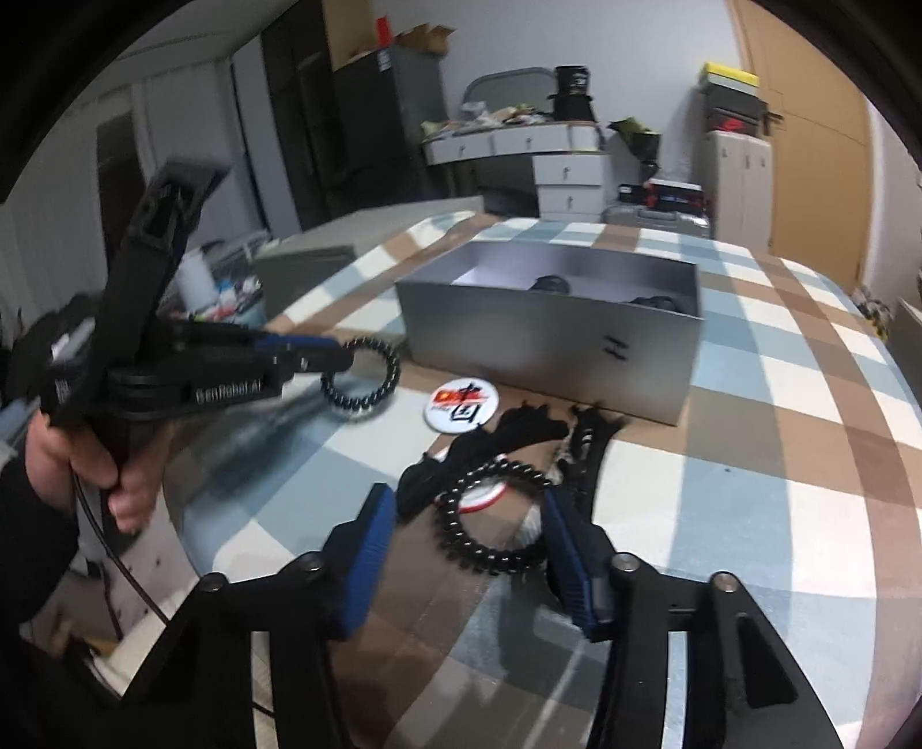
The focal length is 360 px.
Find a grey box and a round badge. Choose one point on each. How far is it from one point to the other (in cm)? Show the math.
Grey box: at (475, 318), depth ≈ 19.9 cm
Round badge: at (465, 404), depth ≈ 20.1 cm
Offset across the image ≈ 4.9 cm
Depth offset = 20.1 - 19.9 = 0.2 cm
Total distance = √(offset across the image² + depth offset²) = √(4.9² + 0.2²) = 4.9 cm
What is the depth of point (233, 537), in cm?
15.0
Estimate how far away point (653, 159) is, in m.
1.36
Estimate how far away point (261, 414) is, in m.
0.24
